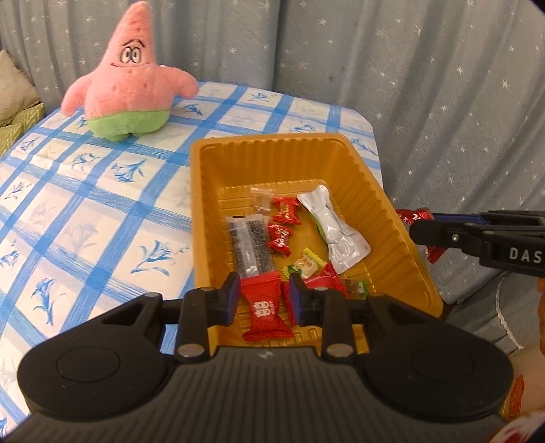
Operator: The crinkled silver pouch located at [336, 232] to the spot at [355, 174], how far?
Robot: 3.3 inches
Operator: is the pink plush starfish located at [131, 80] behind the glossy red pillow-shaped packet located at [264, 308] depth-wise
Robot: yes
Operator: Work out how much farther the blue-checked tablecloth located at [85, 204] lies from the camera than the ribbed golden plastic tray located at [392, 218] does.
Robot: 2.0 inches
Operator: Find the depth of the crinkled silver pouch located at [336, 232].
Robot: 11.4 inches
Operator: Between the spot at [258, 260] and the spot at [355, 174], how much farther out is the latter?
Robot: 2.1 inches
